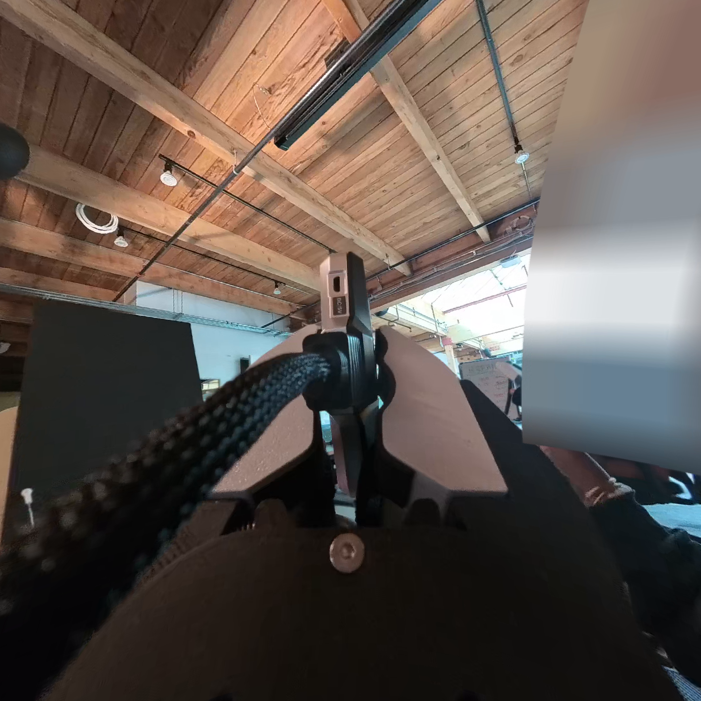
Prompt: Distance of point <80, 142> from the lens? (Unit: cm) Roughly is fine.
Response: about 240 centimeters

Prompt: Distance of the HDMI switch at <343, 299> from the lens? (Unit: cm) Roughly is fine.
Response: about 11 centimeters

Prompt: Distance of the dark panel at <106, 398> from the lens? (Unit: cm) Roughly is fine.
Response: about 56 centimeters

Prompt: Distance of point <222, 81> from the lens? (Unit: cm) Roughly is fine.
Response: about 212 centimeters

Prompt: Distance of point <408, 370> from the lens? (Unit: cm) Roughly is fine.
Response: about 10 centimeters

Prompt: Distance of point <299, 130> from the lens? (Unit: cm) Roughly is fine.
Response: about 209 centimeters

